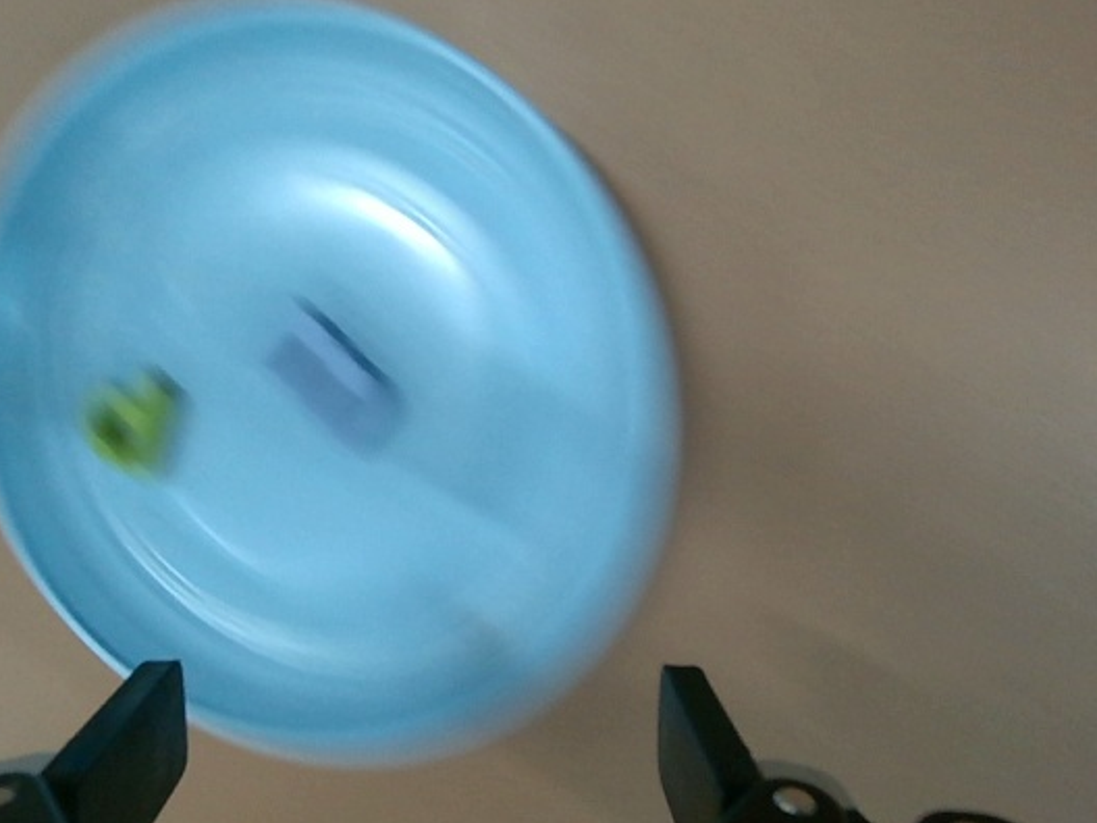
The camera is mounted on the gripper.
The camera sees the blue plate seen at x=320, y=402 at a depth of 228 millimeters.
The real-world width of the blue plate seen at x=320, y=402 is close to 231 millimeters.
